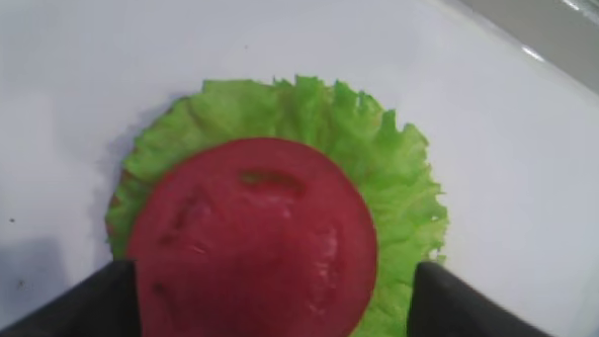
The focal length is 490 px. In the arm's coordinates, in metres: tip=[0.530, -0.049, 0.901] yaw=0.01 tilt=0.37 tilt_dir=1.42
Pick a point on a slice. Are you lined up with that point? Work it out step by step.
Slice: pixel (251, 247)
Going straight down, the gripper lands at: (270, 278)
Gap right in the image ≈ -0.006 m
Gap up in the image ≈ 0.009 m
Image right, in the arm's axes = (cos(yaw), sin(yaw)) = (cos(0.01), sin(0.01)) = (1.000, 0.010)
Image up, in the arm's axes = (-sin(yaw), cos(yaw)) = (-0.010, 1.000)
Move = gap right × image right + gap up × image up = -0.006 × (1.000, 0.010) + 0.009 × (-0.010, 1.000) = (-0.006, 0.009) m
Target = tip + move = (0.530, -0.049) + (-0.006, 0.009) = (0.524, -0.040) m
Distance to move = √((-0.006)² + 0.009²) = 0.011 m
Lined up (within 0.02 m)? 0.011 < 0.02, so yes
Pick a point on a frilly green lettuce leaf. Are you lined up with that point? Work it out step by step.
Frilly green lettuce leaf: pixel (339, 120)
Going straight down, the gripper lands at: (270, 278)
Gap right in the image ≈ 0.024 m
Gap up in the image ≈ 0.051 m
Image right, in the arm's axes = (cos(yaw), sin(yaw)) = (cos(0.01), sin(0.01)) = (1.000, 0.010)
Image up, in the arm's axes = (-sin(yaw), cos(yaw)) = (-0.010, 1.000)
Move = gap right × image right + gap up × image up = 0.024 × (1.000, 0.010) + 0.051 × (-0.010, 1.000) = (0.023, 0.051) m
Target = tip + move = (0.530, -0.049) + (0.023, 0.051) = (0.553, 0.002) m
Distance to move = √(0.023² + 0.051²) = 0.056 m
Lined up (within 0.02 m)? 0.056 ≥ 0.02, so no
